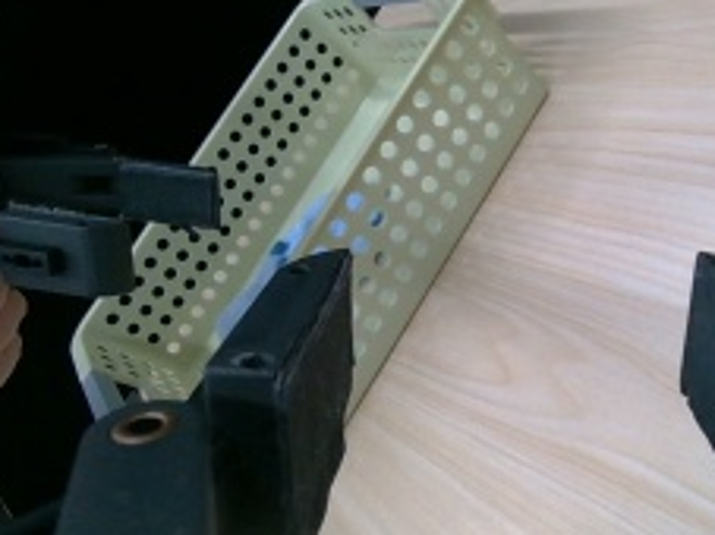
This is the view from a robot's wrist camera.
Q1. Does the camera see the spot at [562, 180] from a shorter distance than the spot at [713, 86]? Answer yes or no.
A1. No

Q2. how far between the basket at pixel [417, 108] and the spot at [707, 14]
Answer in a sentence.
A2. It's about 15.1 centimetres.

Q3. distance camera the basket at pixel [417, 108]
Tell me briefly.
A3. 33.1 centimetres from the camera.

